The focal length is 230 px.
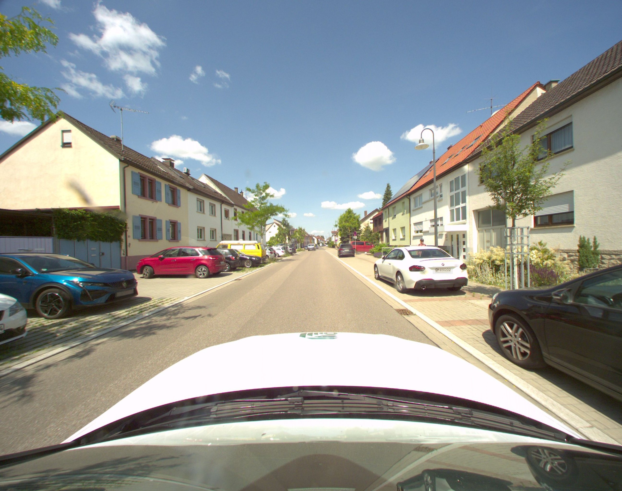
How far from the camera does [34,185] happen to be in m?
14.7

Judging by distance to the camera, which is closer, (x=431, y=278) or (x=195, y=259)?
(x=431, y=278)

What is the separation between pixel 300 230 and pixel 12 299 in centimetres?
6167

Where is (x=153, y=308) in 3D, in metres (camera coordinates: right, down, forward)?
(-4.30, 1.68, 6.17)

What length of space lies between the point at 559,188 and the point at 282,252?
27132 millimetres

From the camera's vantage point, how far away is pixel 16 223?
11068 millimetres

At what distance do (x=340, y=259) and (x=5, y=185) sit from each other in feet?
81.9

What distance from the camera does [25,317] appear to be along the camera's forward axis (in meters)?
3.81

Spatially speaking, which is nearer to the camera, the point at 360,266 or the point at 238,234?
the point at 360,266

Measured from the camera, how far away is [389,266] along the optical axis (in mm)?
8114

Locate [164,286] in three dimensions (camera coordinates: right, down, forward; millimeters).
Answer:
(-6220, 1710, 9578)

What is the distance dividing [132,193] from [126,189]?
1.29 feet

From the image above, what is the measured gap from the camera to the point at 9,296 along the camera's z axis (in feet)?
12.7

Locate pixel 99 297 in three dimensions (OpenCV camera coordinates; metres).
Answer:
(-5.20, 1.28, 5.60)

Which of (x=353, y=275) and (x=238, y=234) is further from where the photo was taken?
(x=238, y=234)

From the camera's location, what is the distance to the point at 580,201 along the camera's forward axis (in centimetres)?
871

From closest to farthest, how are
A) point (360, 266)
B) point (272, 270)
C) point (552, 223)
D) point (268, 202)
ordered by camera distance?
point (552, 223), point (272, 270), point (360, 266), point (268, 202)

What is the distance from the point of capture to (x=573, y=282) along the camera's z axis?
7.46ft

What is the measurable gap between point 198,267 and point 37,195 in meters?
12.8

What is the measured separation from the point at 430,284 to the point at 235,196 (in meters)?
37.1

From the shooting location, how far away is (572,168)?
894cm

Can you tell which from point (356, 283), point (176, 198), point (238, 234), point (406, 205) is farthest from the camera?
point (238, 234)

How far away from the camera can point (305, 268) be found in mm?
15209
